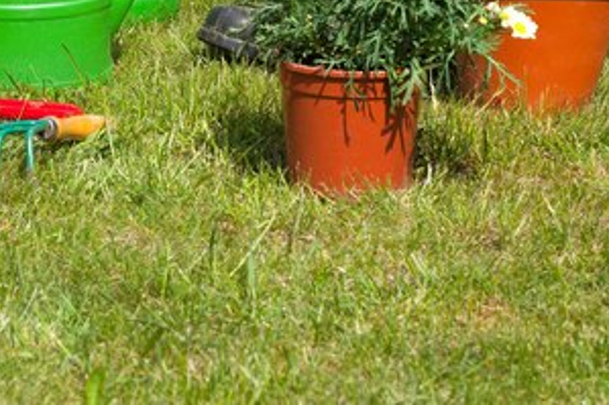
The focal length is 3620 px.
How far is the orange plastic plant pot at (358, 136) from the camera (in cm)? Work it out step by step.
Opposite edges: (284, 129), (417, 129)
True size: about 21.3 cm
Apparent size = 417 - 284 = 133 px
Depth = focal length * true size / apparent size = 3620 * 21.3 / 133 = 579.7 cm
